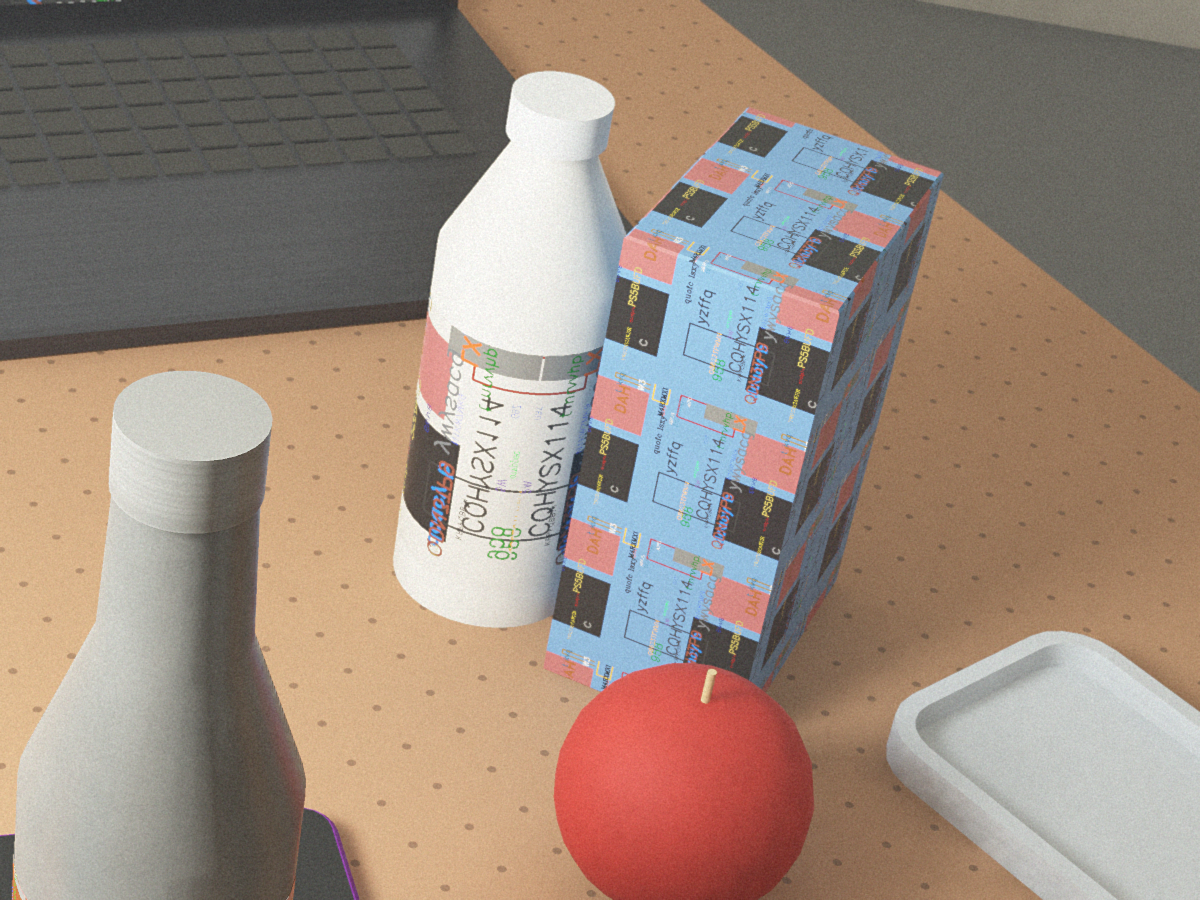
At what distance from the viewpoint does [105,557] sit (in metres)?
0.506

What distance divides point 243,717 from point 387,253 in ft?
1.561

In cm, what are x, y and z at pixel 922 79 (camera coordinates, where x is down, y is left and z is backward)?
(-43.1, -37.5, -300.9)

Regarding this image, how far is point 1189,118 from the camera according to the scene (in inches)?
119.55

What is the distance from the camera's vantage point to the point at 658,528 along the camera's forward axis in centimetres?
76.5

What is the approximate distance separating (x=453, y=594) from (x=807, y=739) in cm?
12.0

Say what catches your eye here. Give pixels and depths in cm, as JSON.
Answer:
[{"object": "box", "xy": [738, 403], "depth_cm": 73.3}]

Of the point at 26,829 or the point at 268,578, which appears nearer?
the point at 26,829

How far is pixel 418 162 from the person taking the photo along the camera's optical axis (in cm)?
104.0

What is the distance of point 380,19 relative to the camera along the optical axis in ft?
3.742

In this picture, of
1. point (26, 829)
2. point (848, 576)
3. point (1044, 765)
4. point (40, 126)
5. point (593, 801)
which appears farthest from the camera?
point (40, 126)

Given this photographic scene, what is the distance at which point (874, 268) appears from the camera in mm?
731

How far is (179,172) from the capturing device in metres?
1.002

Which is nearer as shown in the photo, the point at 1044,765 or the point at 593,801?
the point at 593,801

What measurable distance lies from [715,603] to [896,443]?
19.9cm

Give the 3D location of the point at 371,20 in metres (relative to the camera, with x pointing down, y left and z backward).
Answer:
(-0.189, 0.100, -1.138)

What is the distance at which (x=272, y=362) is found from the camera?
3.043ft

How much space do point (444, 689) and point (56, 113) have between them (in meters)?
0.351
